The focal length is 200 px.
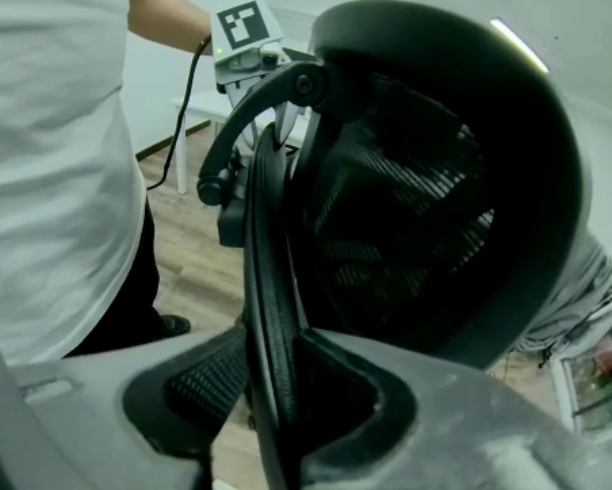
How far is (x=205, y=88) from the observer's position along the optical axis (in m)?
2.210

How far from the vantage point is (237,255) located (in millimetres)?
1397

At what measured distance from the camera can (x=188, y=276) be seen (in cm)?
115.8

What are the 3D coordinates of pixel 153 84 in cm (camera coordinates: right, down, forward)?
(-154.0, -165.8, 137.1)

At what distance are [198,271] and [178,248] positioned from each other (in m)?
0.245

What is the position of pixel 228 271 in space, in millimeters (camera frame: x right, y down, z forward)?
(-507, 181, 1276)

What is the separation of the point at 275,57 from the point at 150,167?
2.321 m

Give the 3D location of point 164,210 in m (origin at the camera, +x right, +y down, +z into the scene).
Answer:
(-1.154, -0.268, 1.411)

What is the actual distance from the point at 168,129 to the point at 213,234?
1749 mm

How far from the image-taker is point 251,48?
0.179 meters

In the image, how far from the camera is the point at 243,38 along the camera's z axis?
0.557 feet

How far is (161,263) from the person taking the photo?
112.9 cm

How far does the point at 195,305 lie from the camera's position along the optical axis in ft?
3.510

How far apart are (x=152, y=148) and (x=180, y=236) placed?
1.477 meters

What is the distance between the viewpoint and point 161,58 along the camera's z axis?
127.1 centimetres

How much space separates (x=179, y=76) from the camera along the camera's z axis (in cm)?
164.0

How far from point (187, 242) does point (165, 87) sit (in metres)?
1.895
